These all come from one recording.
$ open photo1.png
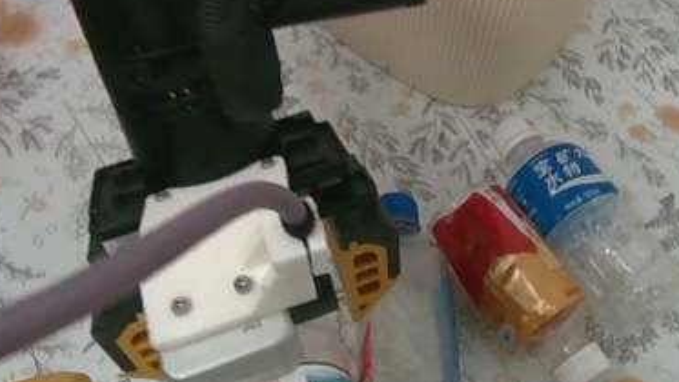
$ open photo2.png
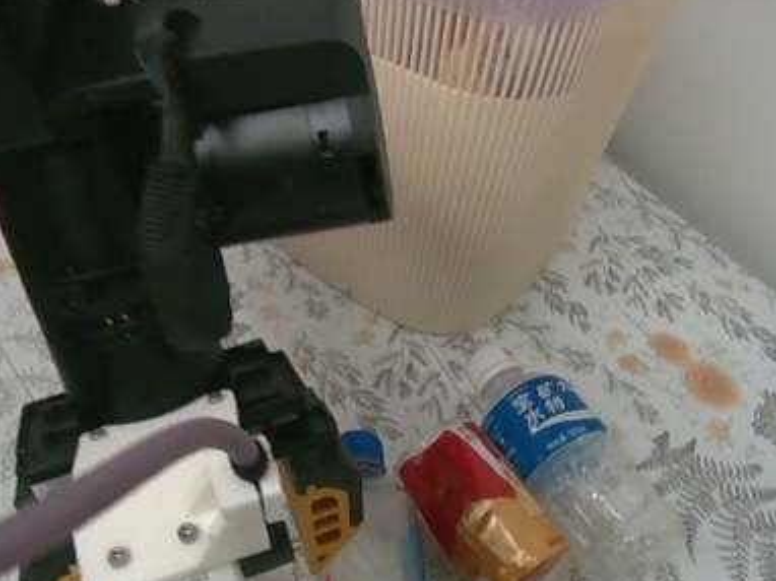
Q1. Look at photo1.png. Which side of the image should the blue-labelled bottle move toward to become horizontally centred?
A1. Left.

